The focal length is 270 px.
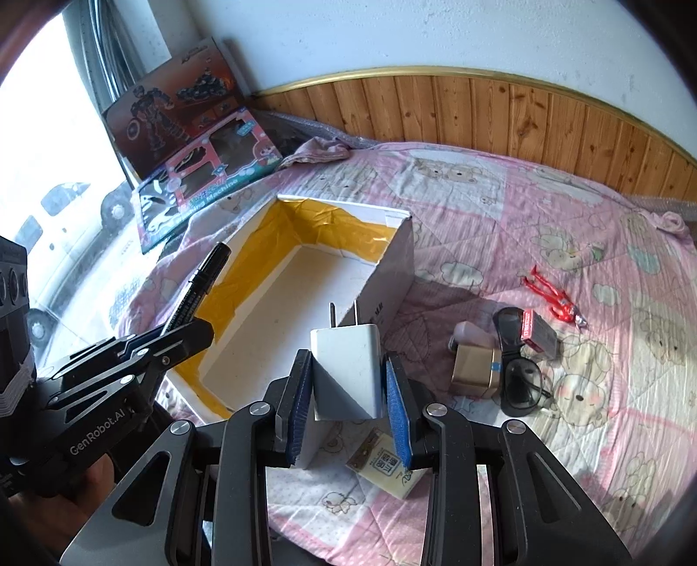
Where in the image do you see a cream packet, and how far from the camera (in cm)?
[390, 464], 22.7 cm

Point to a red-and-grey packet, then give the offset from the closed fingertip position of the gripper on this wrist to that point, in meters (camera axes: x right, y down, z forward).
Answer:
(540, 333), offset (0.229, 0.017, 0.122)

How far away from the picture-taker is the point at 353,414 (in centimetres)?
10.5

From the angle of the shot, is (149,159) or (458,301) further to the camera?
(149,159)

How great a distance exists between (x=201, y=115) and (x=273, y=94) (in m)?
0.25

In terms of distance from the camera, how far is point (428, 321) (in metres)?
0.35

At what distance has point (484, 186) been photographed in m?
0.49

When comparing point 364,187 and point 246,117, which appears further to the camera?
point 246,117

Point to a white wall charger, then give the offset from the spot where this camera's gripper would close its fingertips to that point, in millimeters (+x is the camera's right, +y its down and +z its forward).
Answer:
[346,370], offset (0, -2, -19)

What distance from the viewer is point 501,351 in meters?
0.27

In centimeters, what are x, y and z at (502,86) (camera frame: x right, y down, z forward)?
(34.0, -43.7, 38.2)

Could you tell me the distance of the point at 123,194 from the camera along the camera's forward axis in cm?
314.0

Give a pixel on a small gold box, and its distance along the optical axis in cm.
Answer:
[473,368], 25.0 cm

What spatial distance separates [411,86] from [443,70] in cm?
9.7

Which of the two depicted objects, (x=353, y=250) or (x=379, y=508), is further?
(x=353, y=250)

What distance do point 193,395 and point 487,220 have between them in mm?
518

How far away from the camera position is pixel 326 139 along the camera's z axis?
71.3 centimetres

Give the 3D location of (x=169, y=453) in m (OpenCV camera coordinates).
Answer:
(-0.049, 0.046, 0.053)

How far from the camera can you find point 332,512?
0.22 m

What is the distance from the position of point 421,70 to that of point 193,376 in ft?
2.50

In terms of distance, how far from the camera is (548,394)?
23.2 cm
